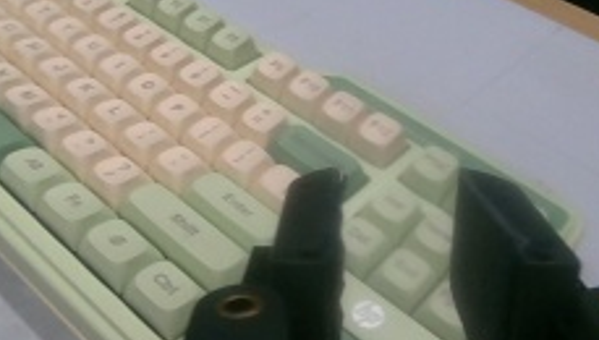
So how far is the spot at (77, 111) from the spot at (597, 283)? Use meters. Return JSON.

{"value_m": 0.225}

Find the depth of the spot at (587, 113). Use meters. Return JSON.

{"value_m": 0.323}

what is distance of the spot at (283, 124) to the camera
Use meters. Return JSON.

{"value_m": 0.228}

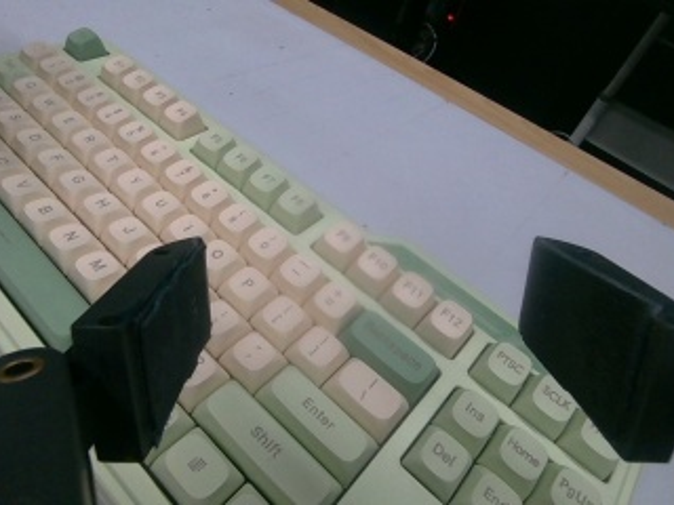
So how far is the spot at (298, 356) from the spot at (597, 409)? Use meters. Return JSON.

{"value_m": 0.105}

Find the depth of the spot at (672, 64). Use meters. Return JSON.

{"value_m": 1.286}

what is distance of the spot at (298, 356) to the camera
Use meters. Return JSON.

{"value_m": 0.165}

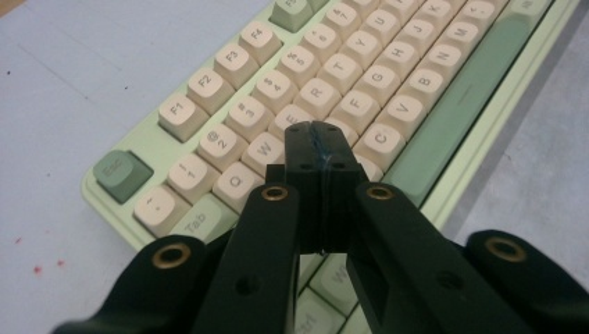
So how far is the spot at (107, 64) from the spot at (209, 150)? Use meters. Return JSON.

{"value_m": 0.149}

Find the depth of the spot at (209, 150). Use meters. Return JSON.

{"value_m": 0.131}

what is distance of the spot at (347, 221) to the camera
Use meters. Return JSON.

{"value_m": 0.086}

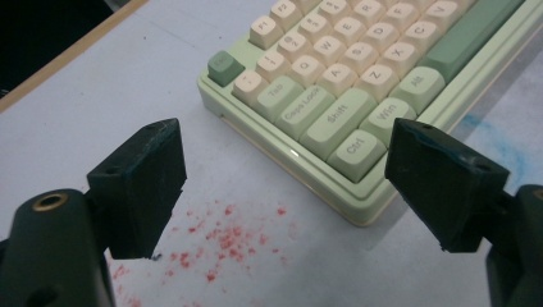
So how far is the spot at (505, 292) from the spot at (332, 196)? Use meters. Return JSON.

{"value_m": 0.076}

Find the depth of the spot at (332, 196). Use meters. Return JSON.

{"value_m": 0.132}

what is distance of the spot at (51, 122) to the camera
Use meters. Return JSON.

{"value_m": 0.274}

